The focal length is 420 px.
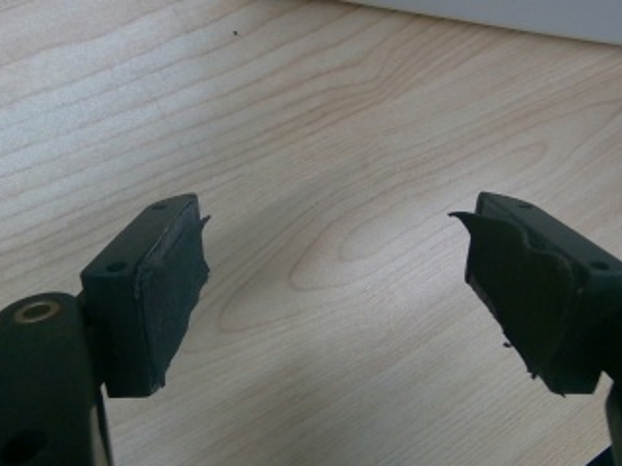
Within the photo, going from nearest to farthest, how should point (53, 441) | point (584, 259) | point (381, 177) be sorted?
point (53, 441), point (584, 259), point (381, 177)

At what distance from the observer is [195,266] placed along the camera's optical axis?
4.09 inches

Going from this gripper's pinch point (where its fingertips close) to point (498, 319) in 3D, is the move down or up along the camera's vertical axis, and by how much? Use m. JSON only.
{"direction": "down", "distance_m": 0.025}

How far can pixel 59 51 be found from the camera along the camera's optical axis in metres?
0.15

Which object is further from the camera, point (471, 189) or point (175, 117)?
point (471, 189)

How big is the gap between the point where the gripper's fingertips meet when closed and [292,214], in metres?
0.05

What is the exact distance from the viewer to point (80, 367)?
6.0cm

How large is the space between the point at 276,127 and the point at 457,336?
111 mm

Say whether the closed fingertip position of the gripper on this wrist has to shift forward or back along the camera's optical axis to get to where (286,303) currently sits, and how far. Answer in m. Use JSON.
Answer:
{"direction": "forward", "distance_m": 0.051}

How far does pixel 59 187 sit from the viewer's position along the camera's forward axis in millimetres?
144

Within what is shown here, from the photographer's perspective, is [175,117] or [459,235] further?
[459,235]

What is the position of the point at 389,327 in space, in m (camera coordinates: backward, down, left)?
(-0.166, 0.037, -0.031)

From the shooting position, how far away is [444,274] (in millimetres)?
172

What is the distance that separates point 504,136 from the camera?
181 mm

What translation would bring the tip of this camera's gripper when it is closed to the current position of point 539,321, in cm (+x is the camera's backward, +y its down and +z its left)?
(2.5, 2.2, -4.1)

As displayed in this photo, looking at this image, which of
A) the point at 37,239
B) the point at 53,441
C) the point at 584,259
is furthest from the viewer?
the point at 37,239

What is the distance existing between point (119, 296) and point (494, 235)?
0.266 ft

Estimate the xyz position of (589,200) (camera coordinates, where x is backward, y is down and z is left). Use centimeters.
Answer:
(-18.8, -1.4, -12.5)

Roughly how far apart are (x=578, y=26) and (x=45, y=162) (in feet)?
0.72

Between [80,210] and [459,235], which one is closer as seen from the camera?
[80,210]

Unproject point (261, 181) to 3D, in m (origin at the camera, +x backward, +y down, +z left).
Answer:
(-0.159, -0.019, 0.019)

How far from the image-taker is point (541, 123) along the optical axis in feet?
0.61

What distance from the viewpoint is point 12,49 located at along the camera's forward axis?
0.14m

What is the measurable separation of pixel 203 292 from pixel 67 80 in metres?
0.09

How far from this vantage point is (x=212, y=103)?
156mm

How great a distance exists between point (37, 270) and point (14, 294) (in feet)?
0.03

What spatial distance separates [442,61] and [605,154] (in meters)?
0.09
